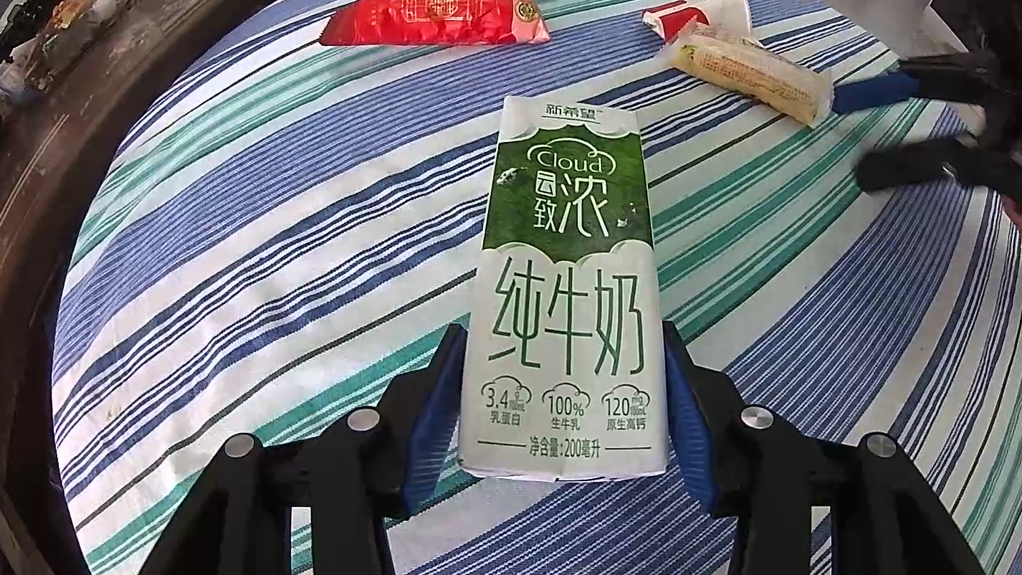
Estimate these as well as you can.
Query: Estimate depth: the red snack packet at [441, 16].
A) 20.8 cm
B) 10.1 cm
C) 43.2 cm
Result: A)
Query: Measure the width of the green-white milk carton from the image.
A) 4.6 cm
B) 2.4 cm
C) 1.2 cm
D) 9.0 cm
Result: A)
Query: Looking at this photo, what's the depth of the green-white milk carton?
A) 9.5 cm
B) 6.8 cm
C) 13.5 cm
D) 4.8 cm
Result: A)
